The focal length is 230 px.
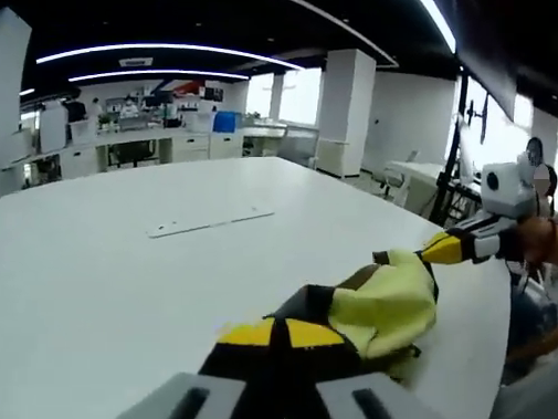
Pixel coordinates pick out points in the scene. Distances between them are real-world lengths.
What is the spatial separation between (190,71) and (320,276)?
7.30m

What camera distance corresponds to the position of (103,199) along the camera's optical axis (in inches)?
20.68

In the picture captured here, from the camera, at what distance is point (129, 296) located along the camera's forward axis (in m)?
0.25

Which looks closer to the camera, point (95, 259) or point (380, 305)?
point (380, 305)

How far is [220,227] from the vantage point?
47.0 centimetres

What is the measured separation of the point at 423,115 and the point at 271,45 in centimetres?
380.9

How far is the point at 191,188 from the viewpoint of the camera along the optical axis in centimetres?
66.5

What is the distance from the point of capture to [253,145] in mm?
3440

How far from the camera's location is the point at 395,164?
218.0cm

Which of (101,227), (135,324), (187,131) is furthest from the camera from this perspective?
(187,131)

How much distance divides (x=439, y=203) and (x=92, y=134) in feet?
8.79

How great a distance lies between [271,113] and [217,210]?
254.34 inches

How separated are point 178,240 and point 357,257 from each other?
13.43 inches

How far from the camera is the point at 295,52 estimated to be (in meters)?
4.92

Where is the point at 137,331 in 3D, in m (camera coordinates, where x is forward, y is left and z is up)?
(0.209, 0.166, -0.140)

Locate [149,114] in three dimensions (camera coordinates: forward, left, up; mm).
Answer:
(4814, 3185, 2408)

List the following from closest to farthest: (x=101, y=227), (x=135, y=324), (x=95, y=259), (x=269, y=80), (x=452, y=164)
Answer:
1. (x=135, y=324)
2. (x=95, y=259)
3. (x=101, y=227)
4. (x=452, y=164)
5. (x=269, y=80)

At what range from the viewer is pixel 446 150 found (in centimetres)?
365.9

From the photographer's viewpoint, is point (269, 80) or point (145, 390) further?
point (269, 80)

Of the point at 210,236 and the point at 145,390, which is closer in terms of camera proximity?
the point at 145,390

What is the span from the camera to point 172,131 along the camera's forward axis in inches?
96.02

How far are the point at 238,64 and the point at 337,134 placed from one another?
414.4 centimetres

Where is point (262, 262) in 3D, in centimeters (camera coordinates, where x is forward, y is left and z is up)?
(37.6, 2.7, -8.7)
